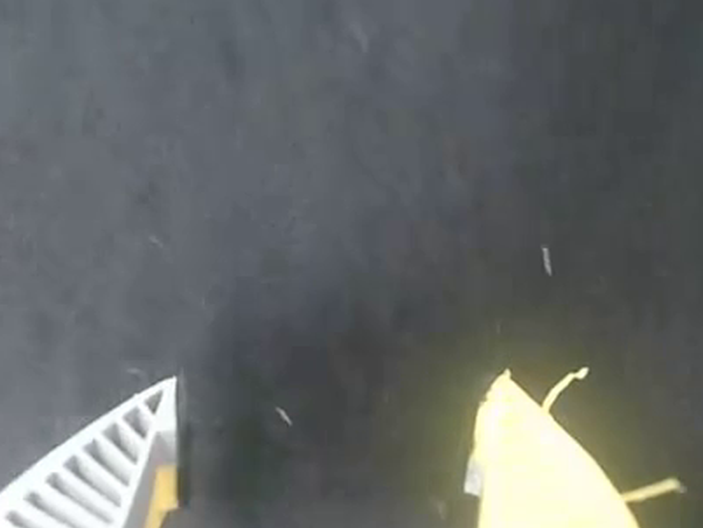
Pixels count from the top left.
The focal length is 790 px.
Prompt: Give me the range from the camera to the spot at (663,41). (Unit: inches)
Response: About 5.8 inches.

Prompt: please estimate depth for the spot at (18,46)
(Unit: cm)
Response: Estimated at 13.4 centimeters.

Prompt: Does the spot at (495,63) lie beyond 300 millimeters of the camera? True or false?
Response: False.

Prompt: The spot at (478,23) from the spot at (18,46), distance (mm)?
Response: Roughly 80 millimeters.

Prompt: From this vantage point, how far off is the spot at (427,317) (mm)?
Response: Looks like 143 millimeters.

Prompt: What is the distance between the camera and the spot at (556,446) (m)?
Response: Depth: 0.109 meters.

